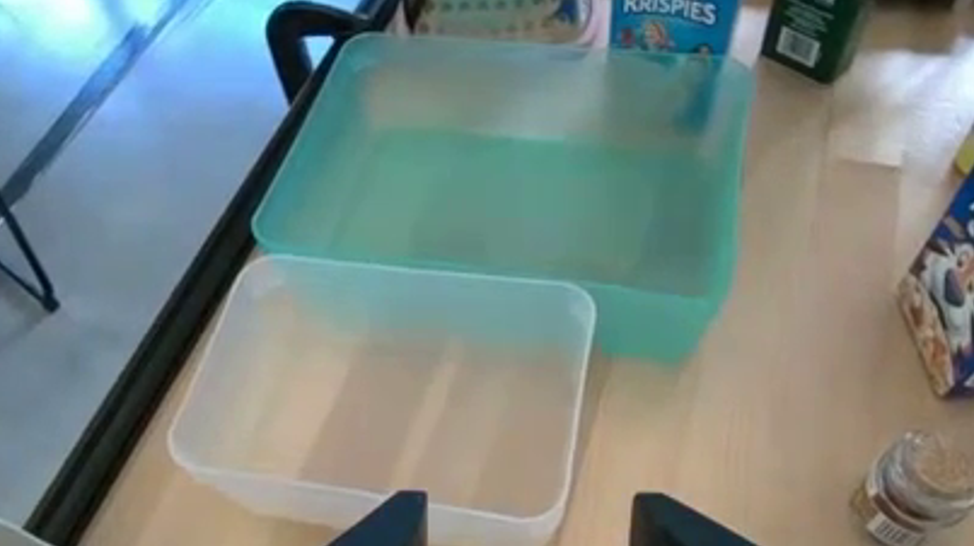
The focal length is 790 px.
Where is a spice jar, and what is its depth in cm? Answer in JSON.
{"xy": [917, 494], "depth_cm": 32.7}
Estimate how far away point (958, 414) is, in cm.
39.8
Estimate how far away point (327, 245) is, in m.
0.500
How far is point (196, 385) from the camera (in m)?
0.377
